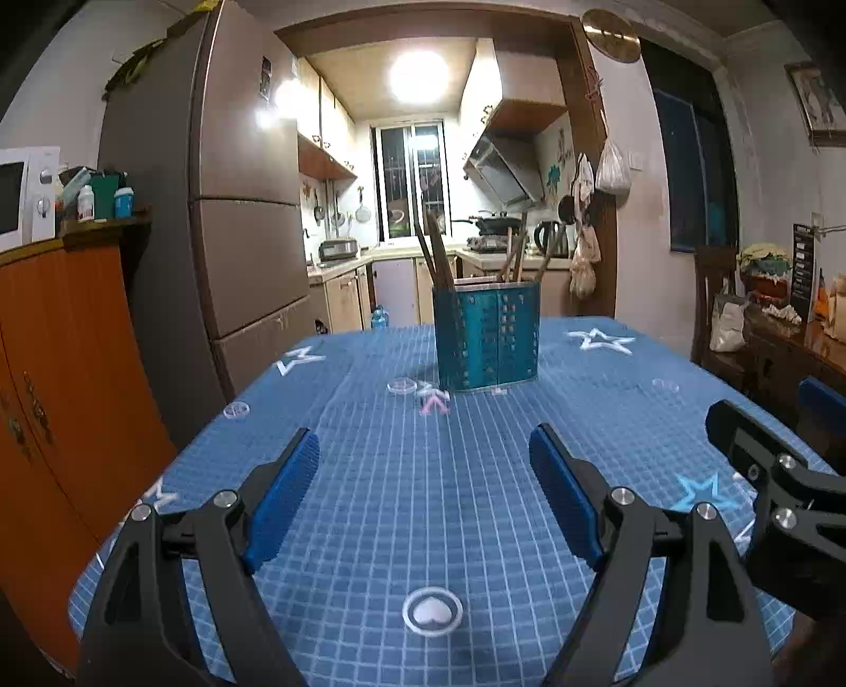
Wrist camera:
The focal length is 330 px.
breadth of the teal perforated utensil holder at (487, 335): 14.2 cm
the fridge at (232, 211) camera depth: 68.3 cm
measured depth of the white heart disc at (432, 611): 15.2 cm
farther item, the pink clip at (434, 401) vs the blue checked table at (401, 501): The pink clip
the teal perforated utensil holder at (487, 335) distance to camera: 41.2 cm
